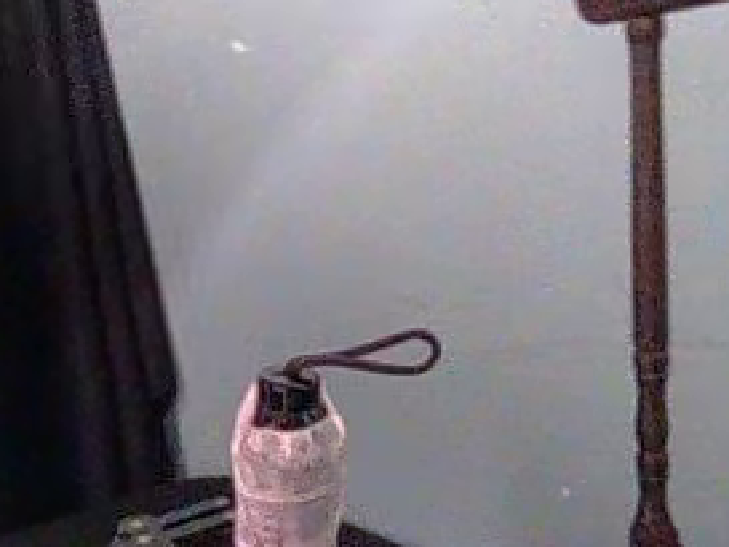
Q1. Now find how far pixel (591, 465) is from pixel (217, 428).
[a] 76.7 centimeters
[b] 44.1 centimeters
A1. b

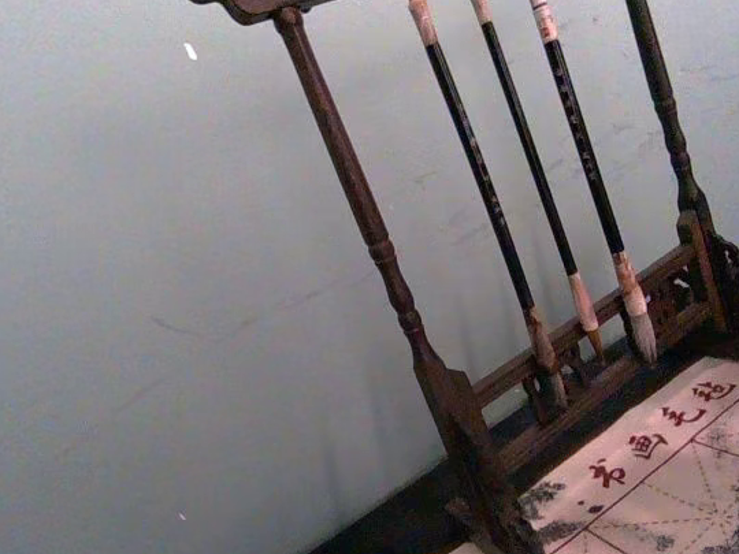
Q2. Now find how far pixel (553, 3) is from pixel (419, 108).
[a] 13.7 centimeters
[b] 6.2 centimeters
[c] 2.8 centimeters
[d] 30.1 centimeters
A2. a

